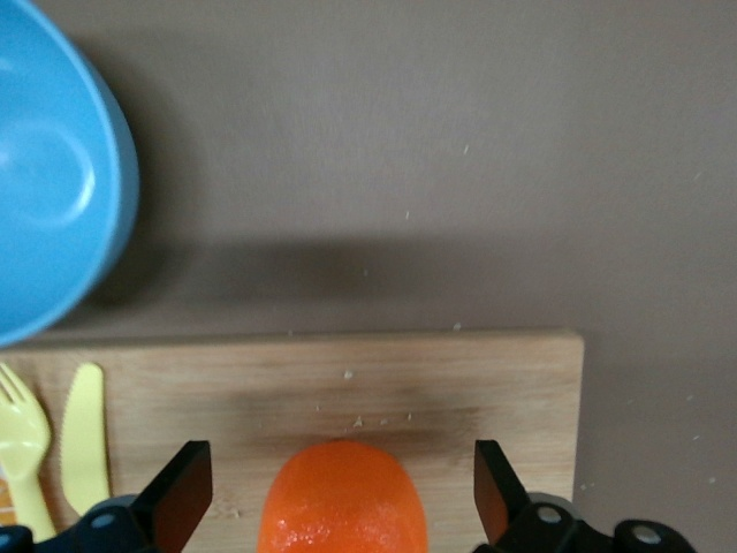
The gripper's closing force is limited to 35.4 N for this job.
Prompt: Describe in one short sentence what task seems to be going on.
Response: The gripper seems to be about to grasp the rounded orange object between its jaws.

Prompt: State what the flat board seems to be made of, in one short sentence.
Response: The board seems to be made of light-coloured wood.

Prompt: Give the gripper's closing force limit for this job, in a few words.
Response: 35.4 N

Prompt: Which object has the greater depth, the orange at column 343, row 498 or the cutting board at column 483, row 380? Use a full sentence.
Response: Between the orange at column 343, row 498 and the cutting board at column 483, row 380, the object deeper in the scene is the cutting board.

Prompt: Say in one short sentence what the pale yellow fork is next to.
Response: The pale yellow fork is next to a pale yellow knife.

